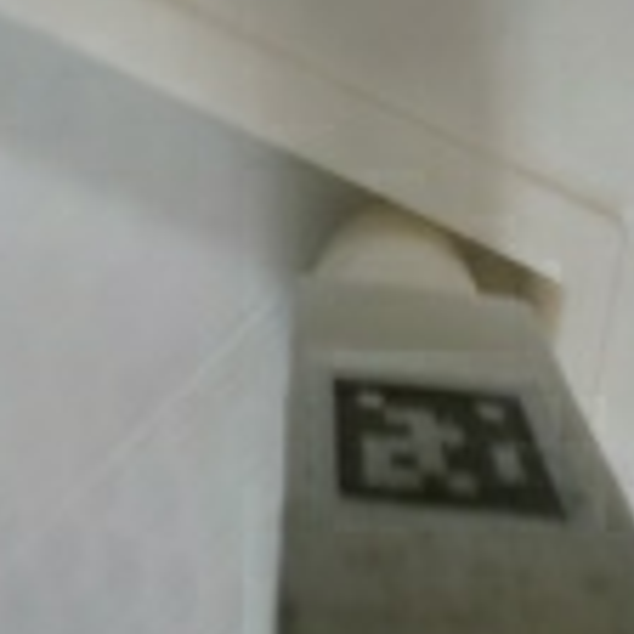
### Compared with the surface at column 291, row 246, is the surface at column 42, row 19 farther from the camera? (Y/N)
N.

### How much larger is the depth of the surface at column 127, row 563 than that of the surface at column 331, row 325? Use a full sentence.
The depth of the surface at column 127, row 563 exceeds that of the surface at column 331, row 325 by 4.5 cm.

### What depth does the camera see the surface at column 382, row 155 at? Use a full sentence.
The depth at the surface at column 382, row 155 is 12.2 cm.

